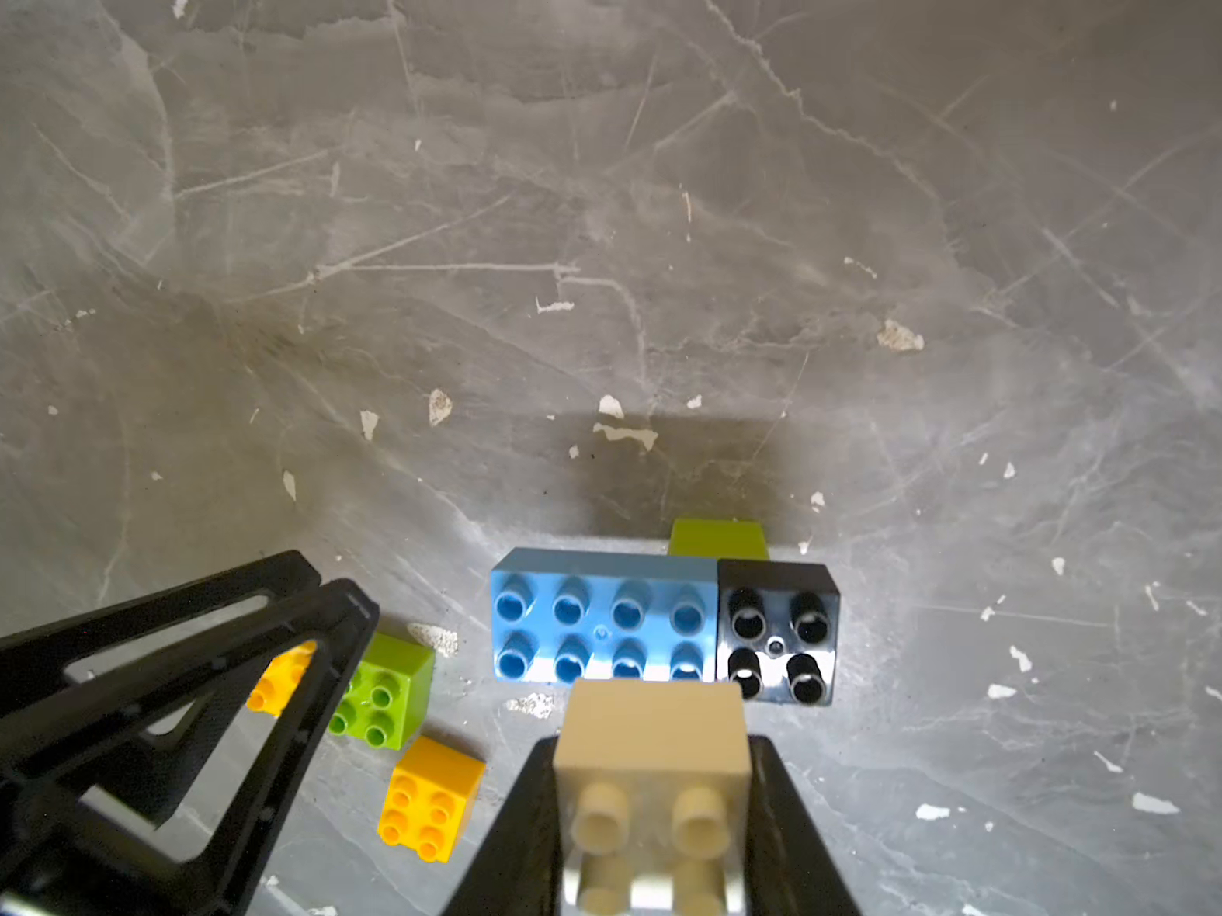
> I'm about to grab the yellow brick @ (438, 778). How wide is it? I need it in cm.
3.4 centimetres
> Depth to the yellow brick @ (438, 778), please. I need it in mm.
211 millimetres
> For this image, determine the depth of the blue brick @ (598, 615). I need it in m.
0.142 metres
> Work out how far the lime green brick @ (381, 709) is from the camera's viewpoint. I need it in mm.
206 millimetres
